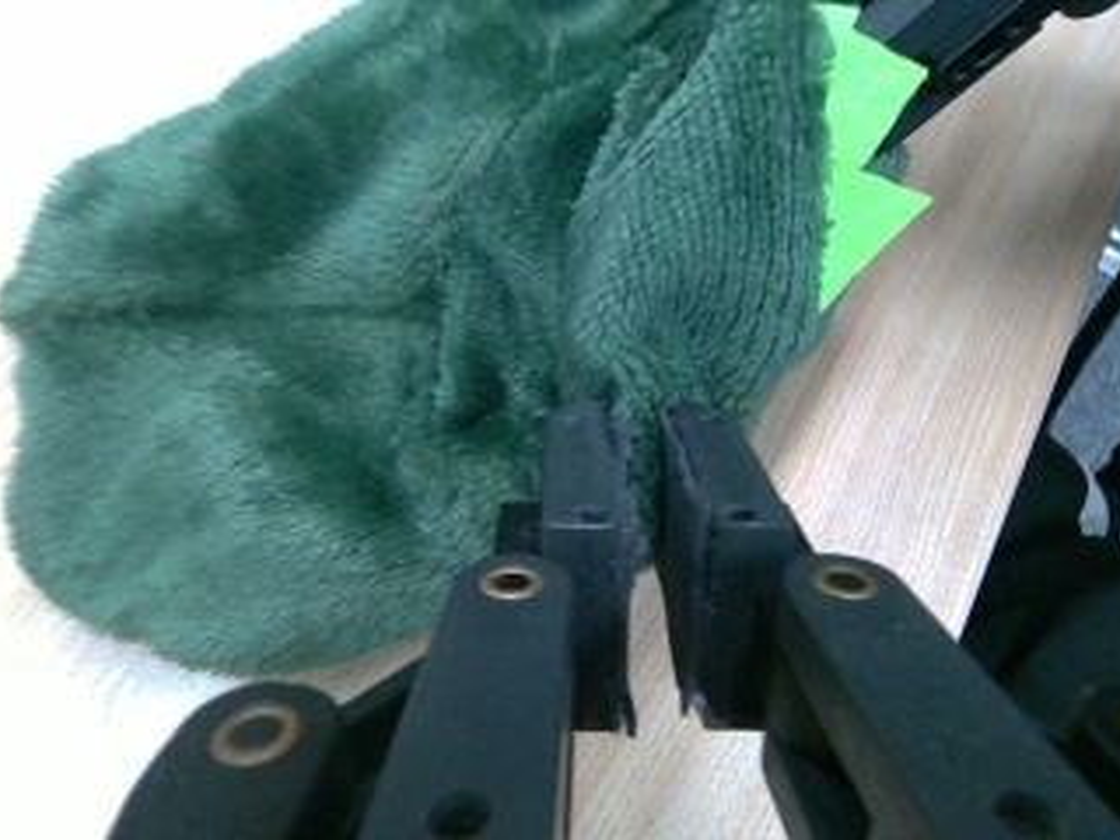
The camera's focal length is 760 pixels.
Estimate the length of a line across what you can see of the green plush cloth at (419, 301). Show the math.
Actual size ≈ 14.0 cm
Opposite edges: (14, 529), (823, 75)
Size in the image = sqrt((823 - 14)^2 + (529 - 75)^2) = 928 px
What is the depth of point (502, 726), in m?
0.053
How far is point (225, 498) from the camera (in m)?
0.125
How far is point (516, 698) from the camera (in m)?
0.055
